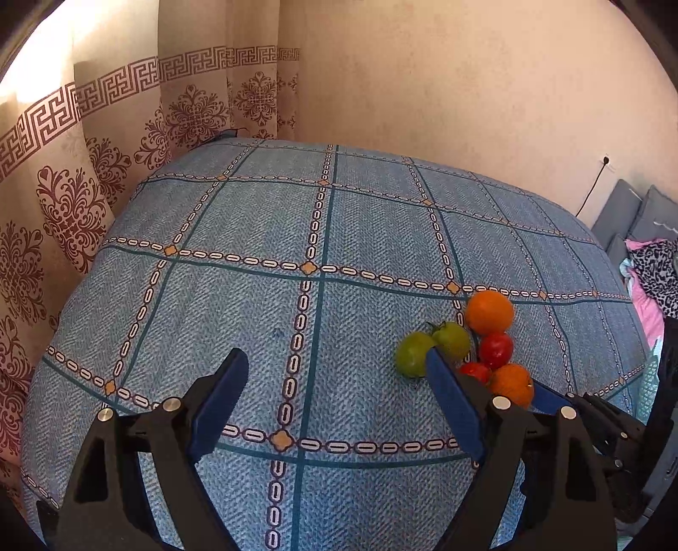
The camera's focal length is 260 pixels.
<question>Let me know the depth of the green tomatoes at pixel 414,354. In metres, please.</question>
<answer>about 0.149 m</answer>
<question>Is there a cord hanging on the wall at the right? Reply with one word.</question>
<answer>Yes</answer>
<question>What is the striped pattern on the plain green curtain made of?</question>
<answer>The curtain isn't plain green; it is beige with dark red ornate motifs and a Greek key band.</answer>
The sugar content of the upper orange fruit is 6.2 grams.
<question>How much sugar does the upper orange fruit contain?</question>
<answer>6.2 grams</answer>
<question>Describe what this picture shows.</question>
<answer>A black gripper with blue pads is over a bed-like surface covered in blue patterned cloth, with a small group of green, red and orange round produce near its right finger.</answer>
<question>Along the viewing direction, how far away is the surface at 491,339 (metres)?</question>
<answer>about 0.164 m</answer>
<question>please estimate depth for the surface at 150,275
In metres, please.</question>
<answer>about 0.178 m</answer>
